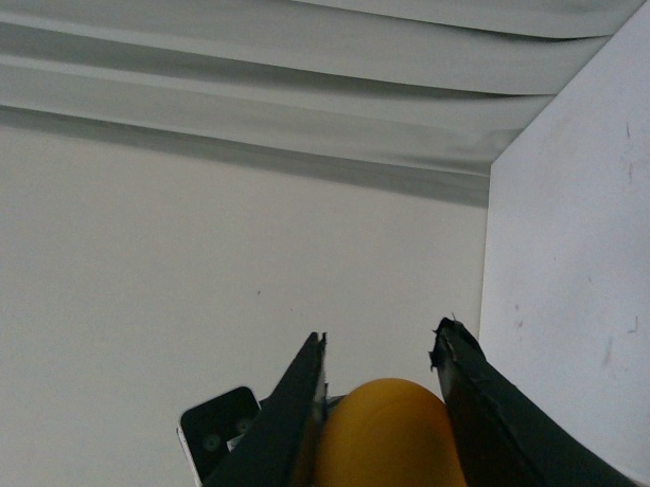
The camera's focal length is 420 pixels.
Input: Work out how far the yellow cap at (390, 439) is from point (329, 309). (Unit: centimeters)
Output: Roughly 73.2 cm.
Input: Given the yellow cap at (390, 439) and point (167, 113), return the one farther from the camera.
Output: Point (167, 113).
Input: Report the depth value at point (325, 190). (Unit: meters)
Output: Roughly 0.848 m.
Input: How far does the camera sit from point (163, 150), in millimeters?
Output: Roughly 861 mm.
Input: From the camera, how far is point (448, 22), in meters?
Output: Roughly 0.478 m.
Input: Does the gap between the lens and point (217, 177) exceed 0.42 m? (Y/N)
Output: Y.
